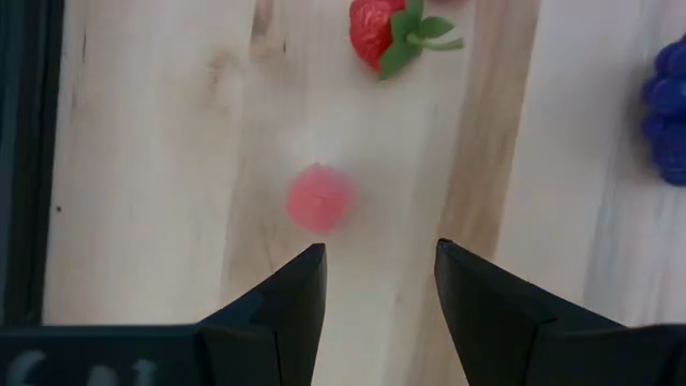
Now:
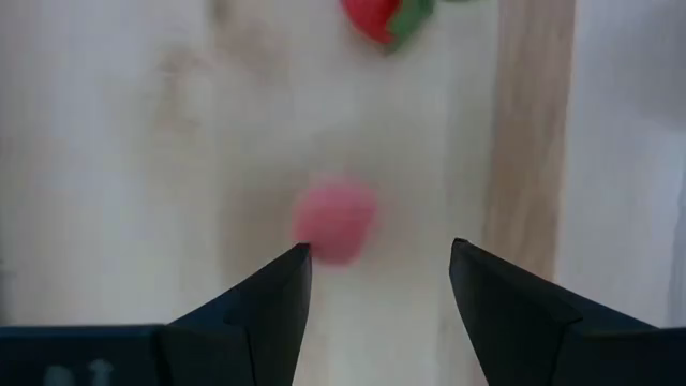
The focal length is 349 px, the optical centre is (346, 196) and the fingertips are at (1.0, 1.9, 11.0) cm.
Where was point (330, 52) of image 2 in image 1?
[339, 73]
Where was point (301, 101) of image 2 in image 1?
[312, 107]
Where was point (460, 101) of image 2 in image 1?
[432, 123]
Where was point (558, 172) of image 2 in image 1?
[504, 186]
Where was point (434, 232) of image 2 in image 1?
[399, 219]
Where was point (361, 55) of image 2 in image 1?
[362, 79]
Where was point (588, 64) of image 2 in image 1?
[535, 107]
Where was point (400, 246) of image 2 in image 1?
[370, 227]
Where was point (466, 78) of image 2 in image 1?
[439, 107]
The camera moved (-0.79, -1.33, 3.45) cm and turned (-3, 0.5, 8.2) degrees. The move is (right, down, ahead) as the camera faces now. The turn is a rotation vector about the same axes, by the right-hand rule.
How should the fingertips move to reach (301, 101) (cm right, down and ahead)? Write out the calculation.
In image 1: (312, 107)
Lens distortion: small
With the camera's turn undone = (312, 107) rotated by (3, -0.5, -8.2) degrees = (295, 93)
Parallax in y = 93 - 101 = -8 px, too small to triangulate
Estimated depth ≈ 12.7 cm
Right of the camera = (x - centre x) × depth / focal length = (301 - 346) × 12.7 / 349 = -1.6 cm
Down from the camera = (y - centre y) × depth / focal length = (101 - 196) × 12.7 / 349 = -3.5 cm
From the fingertips = (right, down, depth) - fingertips = (-1.6, -3.5, 12.7) - (1.0, 1.9, 11.0) = (-2.6, -5.4, 1.7) cm
Is that point where the fingertips would close? no
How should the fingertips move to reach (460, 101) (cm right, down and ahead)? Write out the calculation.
In image 1: (432, 123)
Lens distortion: small
With the camera's turn undone = (432, 123) rotated by (3, -0.5, -8.2) degrees = (417, 92)
Parallax in x = 417 - 460 = -43 px
Pixels from centre = 417 - 346 = 71 px
Depth = (focal length × move right - pixels from centre × move ahead) / parallax = (349 × (-0.79) - 71 × 3.45) / (-43) = (-275.71 - 244.95) / (-43) = -520.66 / (-43) = 12.1 cm
Right of the camera = (x - centre x) × depth / focal length = (460 - 346) × 12.1 / 349 = 4.0 cm
Down from the camera = (y - centre y) × depth / focal length = (101 - 196) × 12.1 / 349 = -3.3 cm
From the fingertips = (right, down, depth) - fingertips = (4.0, -3.3, 12.1) - (1.0, 1.9, 11.0) = (3.0, -5.2, 1.1) cm
Is that point where the fingertips would close? no
